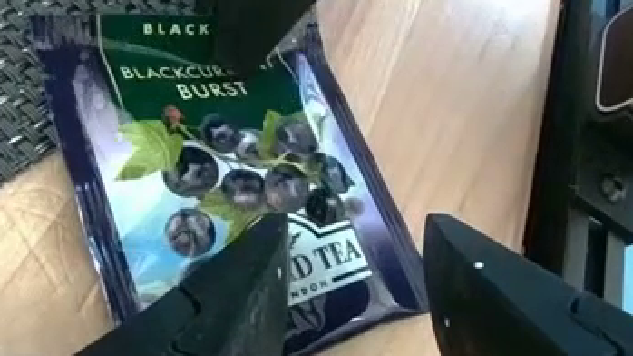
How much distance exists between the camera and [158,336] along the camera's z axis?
0.063 metres

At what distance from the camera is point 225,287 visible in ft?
0.255

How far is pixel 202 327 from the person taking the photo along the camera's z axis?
2.61 inches

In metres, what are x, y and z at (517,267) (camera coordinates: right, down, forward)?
(0.027, 0.012, 0.082)

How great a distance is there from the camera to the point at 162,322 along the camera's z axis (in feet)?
0.218

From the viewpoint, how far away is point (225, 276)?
81mm

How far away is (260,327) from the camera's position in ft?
0.269

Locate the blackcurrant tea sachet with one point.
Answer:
(223, 175)

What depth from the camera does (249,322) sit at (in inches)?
2.94

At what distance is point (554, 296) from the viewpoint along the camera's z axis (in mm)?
74
